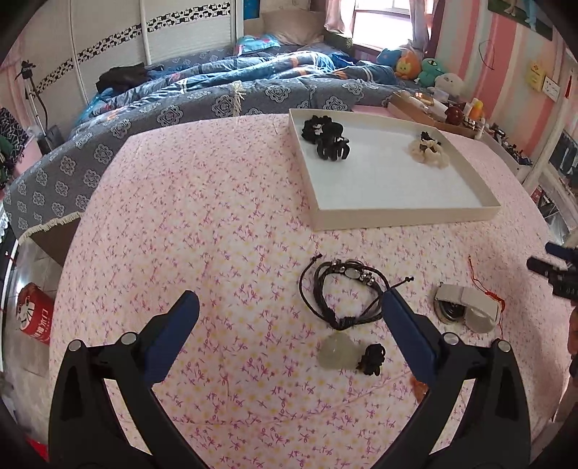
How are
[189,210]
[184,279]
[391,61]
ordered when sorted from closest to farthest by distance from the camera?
[184,279], [189,210], [391,61]

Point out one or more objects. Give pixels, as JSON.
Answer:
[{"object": "black cord bracelet", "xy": [343, 292]}]

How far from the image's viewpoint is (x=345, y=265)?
18.9 cm

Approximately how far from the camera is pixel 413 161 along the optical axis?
1.066 ft

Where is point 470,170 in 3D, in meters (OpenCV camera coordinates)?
(0.334, -0.110, 0.298)

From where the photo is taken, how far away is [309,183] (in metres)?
0.230

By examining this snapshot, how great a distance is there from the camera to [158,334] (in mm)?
68

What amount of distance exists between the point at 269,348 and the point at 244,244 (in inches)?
4.00

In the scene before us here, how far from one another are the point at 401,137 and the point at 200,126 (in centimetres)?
38.7

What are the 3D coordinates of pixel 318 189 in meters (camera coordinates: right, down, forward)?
(0.035, -0.049, 0.263)

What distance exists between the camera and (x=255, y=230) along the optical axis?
22.6cm

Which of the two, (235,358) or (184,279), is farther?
(184,279)

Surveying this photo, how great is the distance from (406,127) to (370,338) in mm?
405

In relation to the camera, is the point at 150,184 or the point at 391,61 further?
the point at 391,61

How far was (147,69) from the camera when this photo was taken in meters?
1.382

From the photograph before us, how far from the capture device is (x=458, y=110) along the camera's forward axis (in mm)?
503

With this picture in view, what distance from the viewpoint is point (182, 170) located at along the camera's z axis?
0.280 meters

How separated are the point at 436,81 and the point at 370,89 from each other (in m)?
0.582
